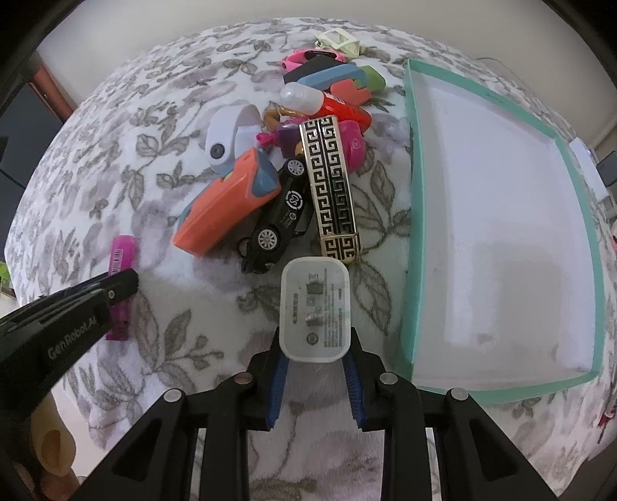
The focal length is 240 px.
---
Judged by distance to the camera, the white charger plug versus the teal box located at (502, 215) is closer.
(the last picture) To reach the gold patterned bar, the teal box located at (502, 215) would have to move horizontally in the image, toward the left.
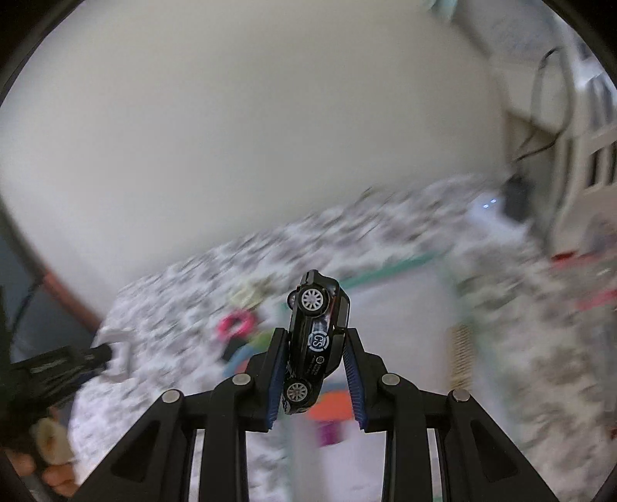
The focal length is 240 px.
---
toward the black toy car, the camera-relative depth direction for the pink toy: closer
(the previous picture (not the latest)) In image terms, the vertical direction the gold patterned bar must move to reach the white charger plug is down.
